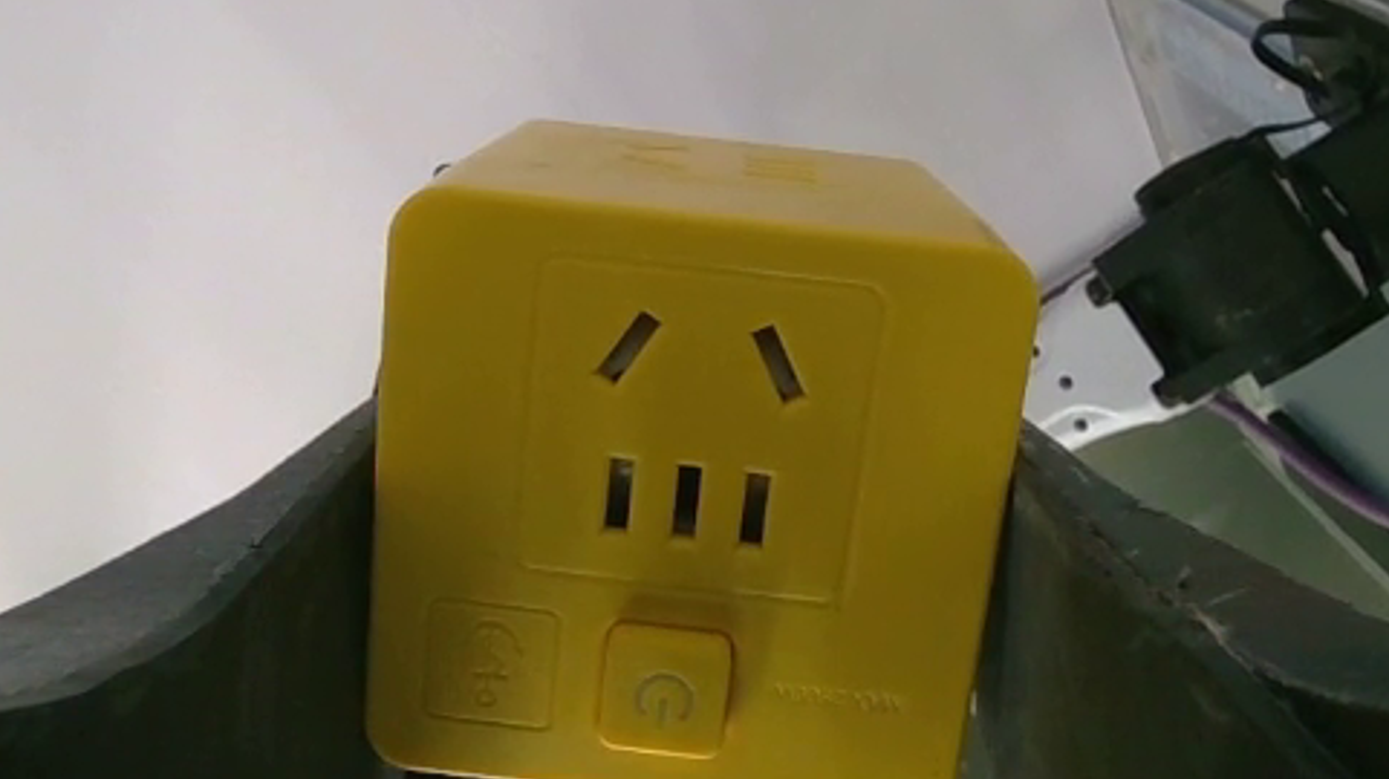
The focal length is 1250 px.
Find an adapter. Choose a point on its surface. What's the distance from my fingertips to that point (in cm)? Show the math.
Where the fingertips would meet: pixel (684, 408), depth: about 14.9 cm
Adapter: pixel (708, 330), depth: about 10.9 cm
Forward = object depth - fingertip depth = 10.9 - 14.9 = -4.0 cm
Right of the fingertips: about 0.2 cm
Down from the fingertips: about -1.1 cm
Straight-line distance = sqrt(forward^2 + right^2 + down^2) = sqrt((-4.0)^2 + 0.2^2 + (-1.1)^2) = 4.2 cm
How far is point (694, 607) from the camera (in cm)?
11.5
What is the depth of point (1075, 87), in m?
0.821
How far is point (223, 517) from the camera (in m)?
0.099
